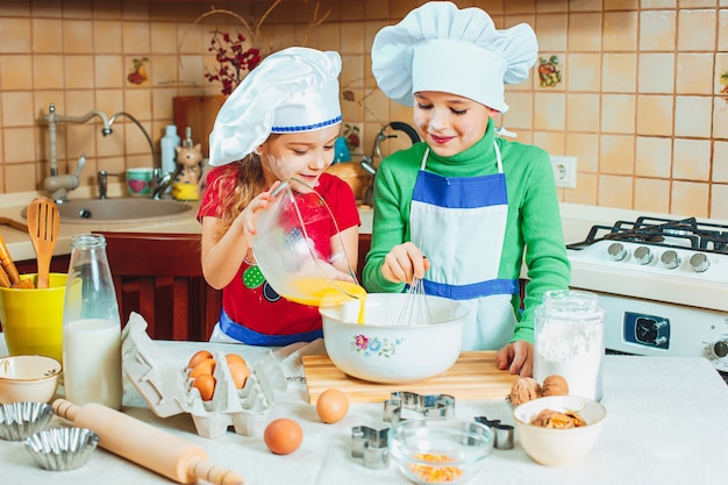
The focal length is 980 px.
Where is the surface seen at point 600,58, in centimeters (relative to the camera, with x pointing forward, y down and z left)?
(253, -48, -61)

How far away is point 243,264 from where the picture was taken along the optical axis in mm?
1866

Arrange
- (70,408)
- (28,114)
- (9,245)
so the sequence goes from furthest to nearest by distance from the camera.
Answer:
(28,114)
(9,245)
(70,408)

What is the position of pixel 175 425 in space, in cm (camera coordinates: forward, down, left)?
(123, 23, 24)

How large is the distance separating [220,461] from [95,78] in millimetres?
2090

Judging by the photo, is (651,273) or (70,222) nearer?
(651,273)

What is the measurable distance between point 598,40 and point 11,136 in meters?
1.65

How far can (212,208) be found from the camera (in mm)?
1721

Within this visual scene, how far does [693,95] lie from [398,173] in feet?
3.44

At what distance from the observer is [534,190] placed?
1.64 meters

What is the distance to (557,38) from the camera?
2.59m

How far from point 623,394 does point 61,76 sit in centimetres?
211

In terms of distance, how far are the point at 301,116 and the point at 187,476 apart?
0.70 metres

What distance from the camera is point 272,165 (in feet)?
5.40

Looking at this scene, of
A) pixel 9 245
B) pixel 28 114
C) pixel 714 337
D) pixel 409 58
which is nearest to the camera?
pixel 409 58

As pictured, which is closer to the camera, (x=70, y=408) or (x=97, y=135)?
(x=70, y=408)

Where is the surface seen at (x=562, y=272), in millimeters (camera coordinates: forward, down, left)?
(1567, 49, -318)

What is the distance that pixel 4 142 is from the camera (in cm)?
278

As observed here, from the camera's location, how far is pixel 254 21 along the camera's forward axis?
3.24 meters

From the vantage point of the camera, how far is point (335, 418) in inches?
48.3

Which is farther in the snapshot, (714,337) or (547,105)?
(547,105)

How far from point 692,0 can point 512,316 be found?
113cm

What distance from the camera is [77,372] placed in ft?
4.12
